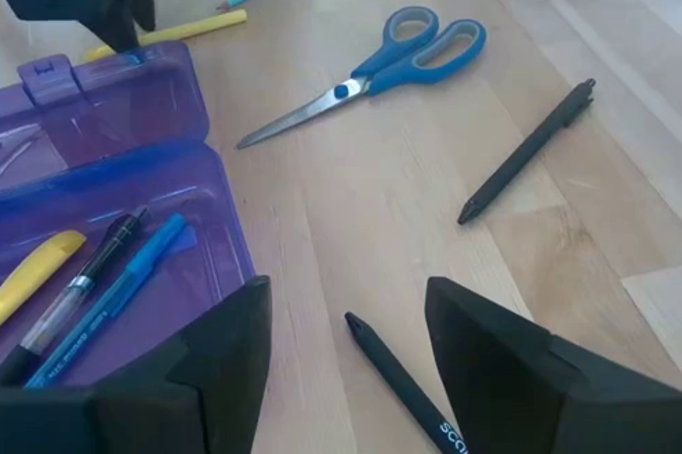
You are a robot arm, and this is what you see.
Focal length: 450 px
Query: The black pen located at (579,101) - right of the hand or not? True or false?
Result: true
Query: find the forward offset of the dark pen located at (20,363) from the fingertips along the tool axis
I need it in cm. Roughly is fine. Write numbers in words.
Result: eight centimetres
Query: I need to line up with the dark pen located at (20,363). How far sideways in cm? Roughly is fine. Write numbers in words.
Result: fifteen centimetres left
Query: With depth held fixed, what translation aligns the gripper with the scissors in cm? Roughly is fine. Write numbers in words.
Result: four centimetres right, then five centimetres up
Query: Does reaching the blue pen located at (112,302) mean moving the hand left or right?
Result: left
Query: Along the approach direction, how far is the scissors past the fingertips in cm? Roughly is fine. Write numbers in words.
Result: twenty-three centimetres
Query: In this wrist-cam shot, is the yellow pen located at (51,254) right of the fingers? True or false?
Result: false
Query: Compute the depth of the yellow pen located at (51,254) in camera coordinates. I need it in cm. Roughly is fine. Write numbers in words.
Result: twenty-four centimetres
